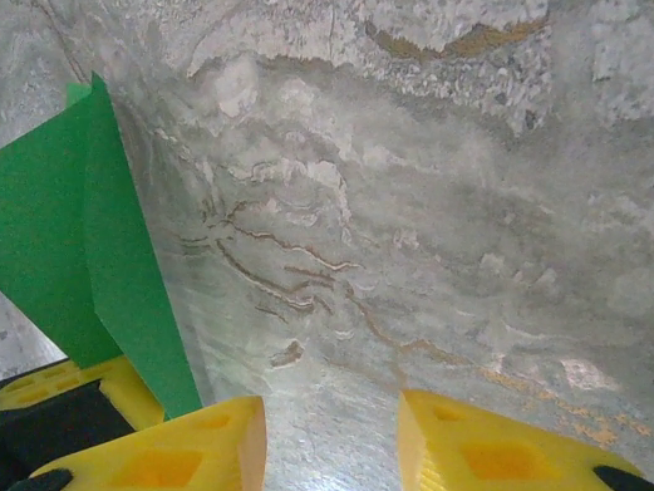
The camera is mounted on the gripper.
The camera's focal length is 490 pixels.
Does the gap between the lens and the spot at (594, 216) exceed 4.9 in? no
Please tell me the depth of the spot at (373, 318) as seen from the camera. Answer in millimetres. 136 mm or so.
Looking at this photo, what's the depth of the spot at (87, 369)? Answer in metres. Roughly 0.197 m from the viewpoint.
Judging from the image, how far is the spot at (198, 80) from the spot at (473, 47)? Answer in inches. Looks like 4.0 in.
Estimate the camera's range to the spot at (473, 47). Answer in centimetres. The depth is 9.2 cm.
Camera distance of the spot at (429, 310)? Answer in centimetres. 12.1 cm, roughly.
